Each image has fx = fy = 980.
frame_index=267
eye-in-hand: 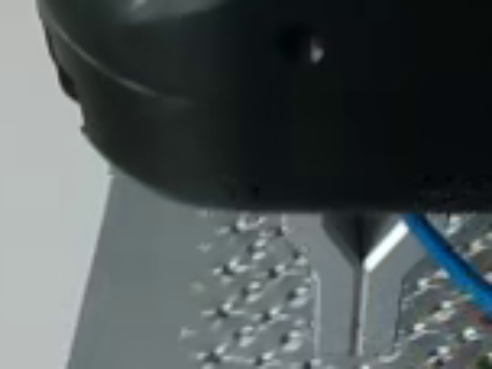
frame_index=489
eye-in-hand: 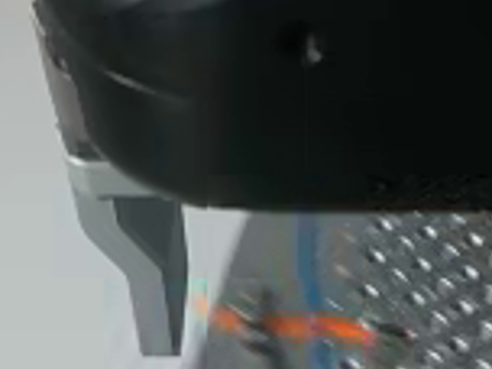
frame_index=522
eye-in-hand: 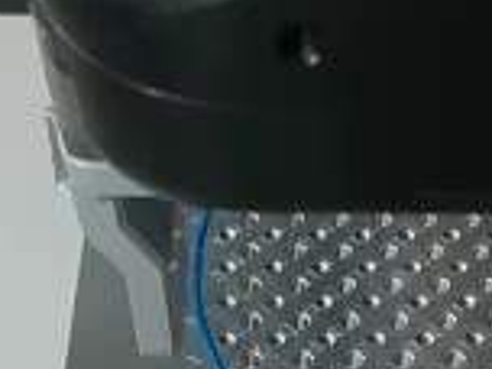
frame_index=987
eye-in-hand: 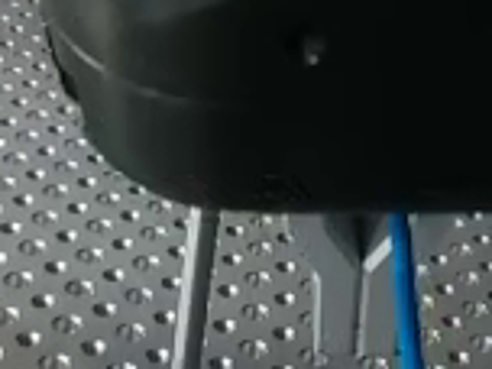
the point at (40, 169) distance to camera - 40cm.
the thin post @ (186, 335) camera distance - 26cm.
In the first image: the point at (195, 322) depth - 41cm.
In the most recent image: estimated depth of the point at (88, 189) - 39cm.
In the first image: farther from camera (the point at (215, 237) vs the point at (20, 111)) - The point at (20, 111).
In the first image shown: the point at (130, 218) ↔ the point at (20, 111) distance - 10cm.
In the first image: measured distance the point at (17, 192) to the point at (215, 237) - 11cm.
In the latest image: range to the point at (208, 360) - 31cm.
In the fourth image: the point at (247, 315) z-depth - 33cm.
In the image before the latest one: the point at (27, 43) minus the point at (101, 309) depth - 22cm.
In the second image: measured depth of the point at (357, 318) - 40cm.
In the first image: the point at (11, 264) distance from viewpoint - 45cm.
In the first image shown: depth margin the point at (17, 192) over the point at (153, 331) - 7cm.
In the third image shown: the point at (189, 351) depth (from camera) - 38cm.
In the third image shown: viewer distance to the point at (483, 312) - 40cm.
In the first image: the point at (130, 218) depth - 44cm.
